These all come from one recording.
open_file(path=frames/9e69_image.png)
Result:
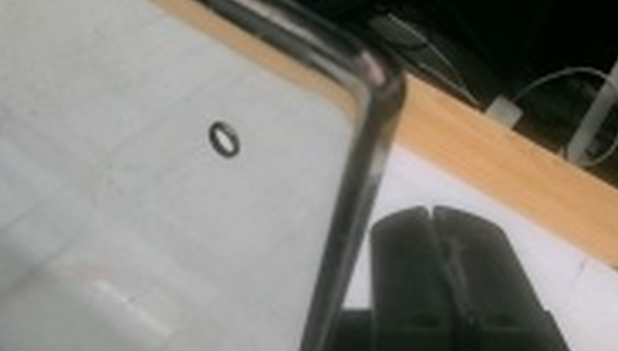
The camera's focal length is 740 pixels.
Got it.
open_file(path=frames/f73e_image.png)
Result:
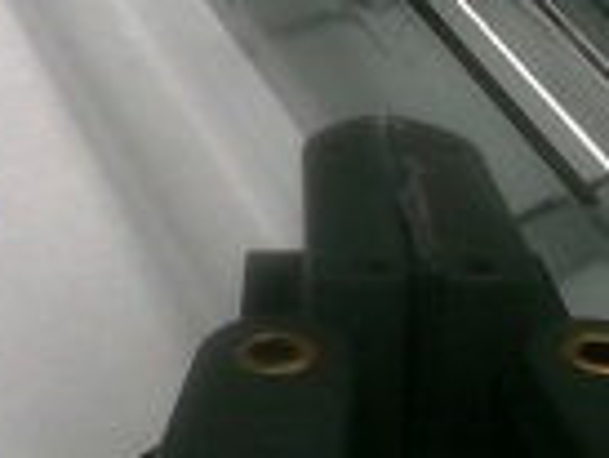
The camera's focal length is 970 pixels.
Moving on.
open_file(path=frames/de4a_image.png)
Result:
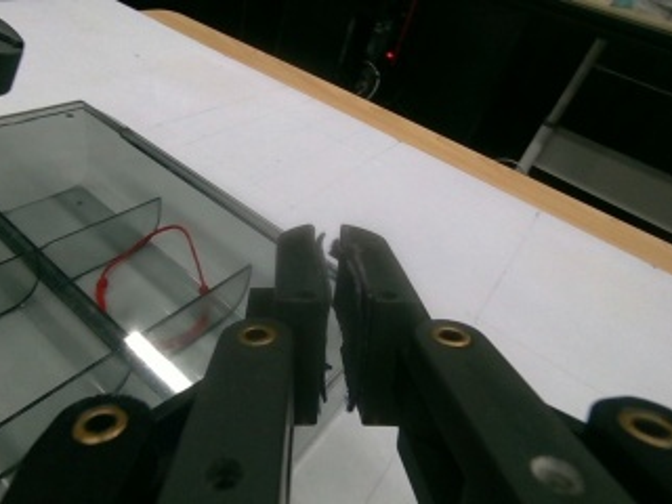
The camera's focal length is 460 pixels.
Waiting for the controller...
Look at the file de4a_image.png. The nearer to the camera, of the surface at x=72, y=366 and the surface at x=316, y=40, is the surface at x=72, y=366.
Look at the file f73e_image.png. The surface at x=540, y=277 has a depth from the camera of 7.8 cm.
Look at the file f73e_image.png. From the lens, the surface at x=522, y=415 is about 7.1 cm away.
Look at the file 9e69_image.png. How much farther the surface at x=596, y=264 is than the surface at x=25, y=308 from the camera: 8.6 cm.
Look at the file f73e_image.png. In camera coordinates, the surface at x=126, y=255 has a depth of 13.4 cm.
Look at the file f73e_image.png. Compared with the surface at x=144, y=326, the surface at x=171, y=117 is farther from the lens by 2.1 cm.
